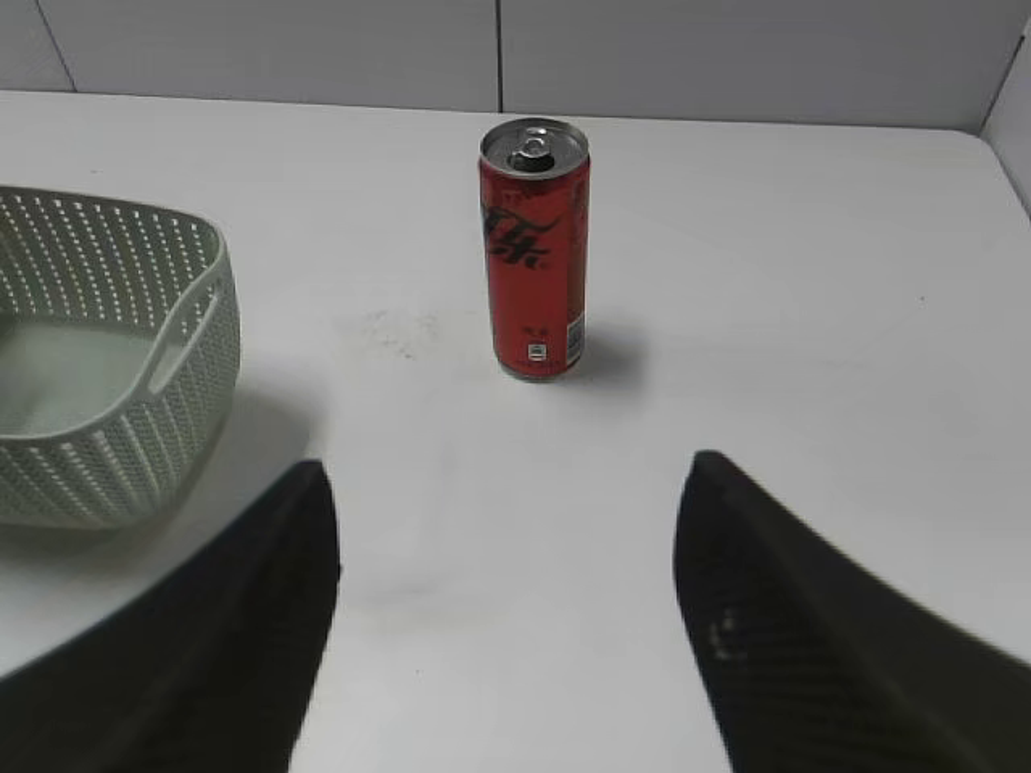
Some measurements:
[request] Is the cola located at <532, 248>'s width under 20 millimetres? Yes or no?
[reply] no
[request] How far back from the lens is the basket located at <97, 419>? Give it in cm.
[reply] I'd say 29.7 centimetres.
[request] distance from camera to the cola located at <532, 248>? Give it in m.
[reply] 0.385 metres.
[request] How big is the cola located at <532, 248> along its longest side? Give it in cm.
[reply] Best guess, 14.5 centimetres.
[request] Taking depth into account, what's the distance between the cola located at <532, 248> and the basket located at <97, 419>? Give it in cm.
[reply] Just about 20.1 centimetres.
